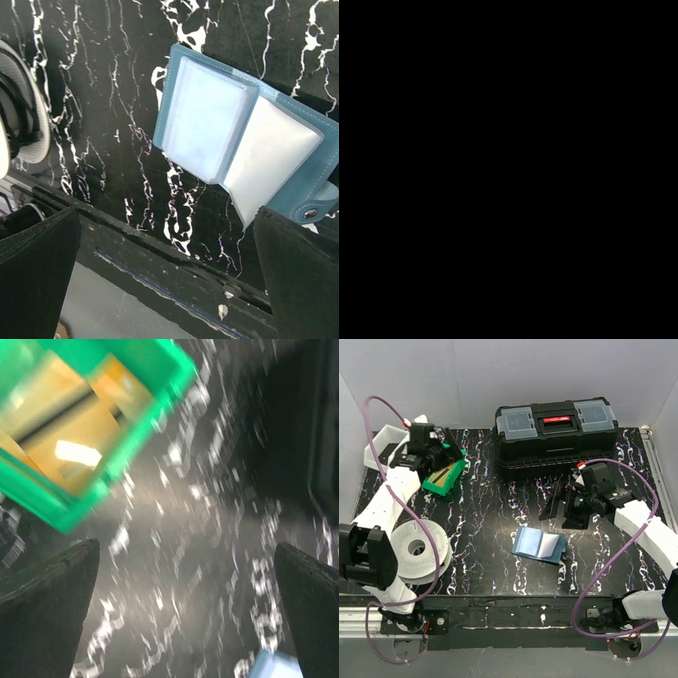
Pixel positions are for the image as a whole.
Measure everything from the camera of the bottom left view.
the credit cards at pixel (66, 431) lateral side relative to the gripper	left
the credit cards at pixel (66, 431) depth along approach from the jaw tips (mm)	164
